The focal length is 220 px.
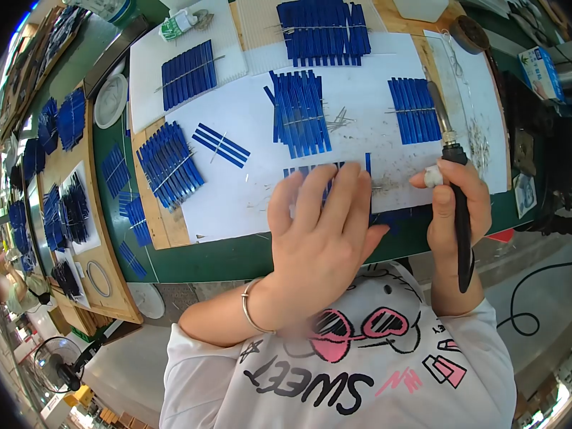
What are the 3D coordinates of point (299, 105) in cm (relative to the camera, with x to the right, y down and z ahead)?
(1.2, -10.4, 19.2)

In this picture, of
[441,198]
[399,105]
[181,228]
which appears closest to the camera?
[441,198]

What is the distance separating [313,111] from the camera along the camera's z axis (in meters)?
0.192

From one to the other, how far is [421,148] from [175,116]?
269 mm

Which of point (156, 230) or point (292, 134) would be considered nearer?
point (292, 134)

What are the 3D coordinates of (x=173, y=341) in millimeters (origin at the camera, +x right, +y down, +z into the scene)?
(-152, 168, 229)

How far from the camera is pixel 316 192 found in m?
0.158

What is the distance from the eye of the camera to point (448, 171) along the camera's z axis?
0.410 feet

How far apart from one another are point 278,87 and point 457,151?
6.71 inches

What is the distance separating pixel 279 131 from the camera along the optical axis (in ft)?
0.661

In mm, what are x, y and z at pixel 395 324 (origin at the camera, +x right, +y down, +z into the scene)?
(131, 134, 219)

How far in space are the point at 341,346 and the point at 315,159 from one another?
0.199 meters

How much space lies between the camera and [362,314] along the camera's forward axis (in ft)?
0.790

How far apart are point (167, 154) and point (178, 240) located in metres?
0.103

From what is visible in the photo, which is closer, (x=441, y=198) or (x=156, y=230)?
(x=441, y=198)

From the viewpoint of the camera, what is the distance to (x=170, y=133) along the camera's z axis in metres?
0.214

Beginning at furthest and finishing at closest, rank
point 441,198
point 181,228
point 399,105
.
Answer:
point 181,228, point 399,105, point 441,198

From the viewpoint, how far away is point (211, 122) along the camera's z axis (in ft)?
0.683

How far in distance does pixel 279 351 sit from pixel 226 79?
296 mm

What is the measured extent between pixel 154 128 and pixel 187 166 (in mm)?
74

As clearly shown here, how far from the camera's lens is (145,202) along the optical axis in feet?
0.806

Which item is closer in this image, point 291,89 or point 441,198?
point 441,198

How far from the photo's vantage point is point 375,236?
0.681 ft
